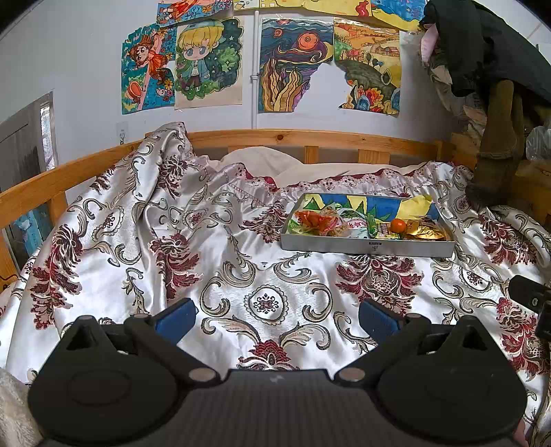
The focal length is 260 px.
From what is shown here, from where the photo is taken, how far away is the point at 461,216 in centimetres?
53.5

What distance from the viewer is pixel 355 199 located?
2.200 feet

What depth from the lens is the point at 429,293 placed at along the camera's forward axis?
14.37 inches

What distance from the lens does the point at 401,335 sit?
0.08 metres

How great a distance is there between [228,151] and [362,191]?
0.46 metres

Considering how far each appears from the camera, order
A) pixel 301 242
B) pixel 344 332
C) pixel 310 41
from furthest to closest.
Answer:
pixel 310 41
pixel 301 242
pixel 344 332

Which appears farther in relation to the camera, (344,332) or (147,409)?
(344,332)

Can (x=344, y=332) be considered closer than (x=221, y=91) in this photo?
Yes

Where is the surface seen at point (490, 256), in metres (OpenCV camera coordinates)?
(0.467, 0.039, 0.414)

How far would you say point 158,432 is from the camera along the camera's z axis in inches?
1.43

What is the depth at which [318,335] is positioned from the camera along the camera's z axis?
0.991 feet

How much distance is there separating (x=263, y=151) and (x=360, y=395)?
0.82 m

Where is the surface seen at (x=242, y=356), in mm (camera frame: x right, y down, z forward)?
(-37, 126, 252)

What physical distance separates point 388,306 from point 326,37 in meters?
0.88

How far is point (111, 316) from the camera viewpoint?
0.807 ft

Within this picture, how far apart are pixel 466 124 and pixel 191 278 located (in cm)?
87.8

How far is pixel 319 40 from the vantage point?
2.268ft
